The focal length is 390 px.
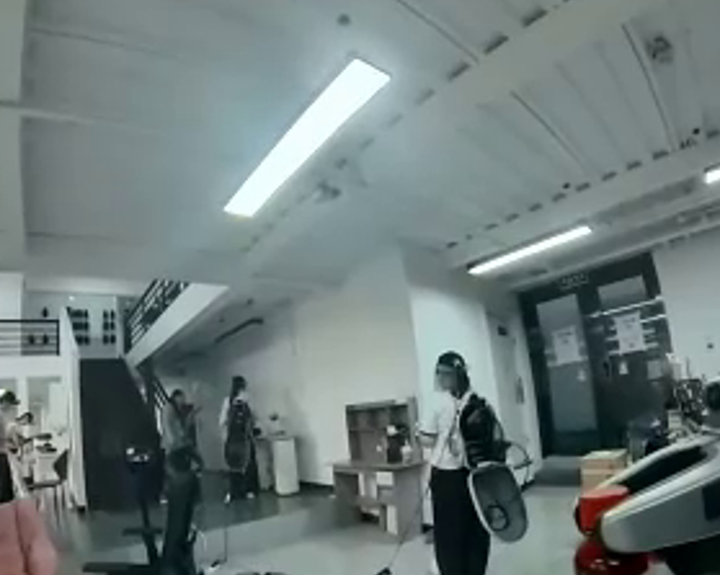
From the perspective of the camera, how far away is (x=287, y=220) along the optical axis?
3.221 meters

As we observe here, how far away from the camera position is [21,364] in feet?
19.014

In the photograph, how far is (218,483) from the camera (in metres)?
4.600

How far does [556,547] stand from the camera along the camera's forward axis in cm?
263.3

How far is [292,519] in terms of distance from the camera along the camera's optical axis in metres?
3.271

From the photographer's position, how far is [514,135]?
272.5 centimetres

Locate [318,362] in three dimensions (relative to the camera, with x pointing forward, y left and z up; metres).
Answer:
(4.564, 0.471, -0.877)

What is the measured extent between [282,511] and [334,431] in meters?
1.147

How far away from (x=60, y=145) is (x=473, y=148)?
2624 millimetres

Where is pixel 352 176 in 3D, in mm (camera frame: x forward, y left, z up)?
(2779, 40, 768)

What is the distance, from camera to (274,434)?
181.79 inches

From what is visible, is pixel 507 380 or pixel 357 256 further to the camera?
pixel 507 380

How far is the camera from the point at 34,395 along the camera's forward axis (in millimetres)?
5819

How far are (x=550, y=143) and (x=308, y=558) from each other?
12.309 feet

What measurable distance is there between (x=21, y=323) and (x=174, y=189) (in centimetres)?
672.8

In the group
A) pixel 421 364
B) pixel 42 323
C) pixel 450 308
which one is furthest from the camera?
pixel 42 323

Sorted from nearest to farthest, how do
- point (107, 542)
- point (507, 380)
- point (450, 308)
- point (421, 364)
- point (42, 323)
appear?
point (107, 542) → point (421, 364) → point (450, 308) → point (507, 380) → point (42, 323)

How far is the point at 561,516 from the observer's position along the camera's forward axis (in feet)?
10.828

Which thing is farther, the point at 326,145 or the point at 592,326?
the point at 592,326

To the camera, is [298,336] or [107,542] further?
[298,336]

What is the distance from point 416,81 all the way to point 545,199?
6.684ft

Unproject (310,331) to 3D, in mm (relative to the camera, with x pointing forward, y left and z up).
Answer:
(4709, 580, -522)

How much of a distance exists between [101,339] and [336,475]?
561.6cm
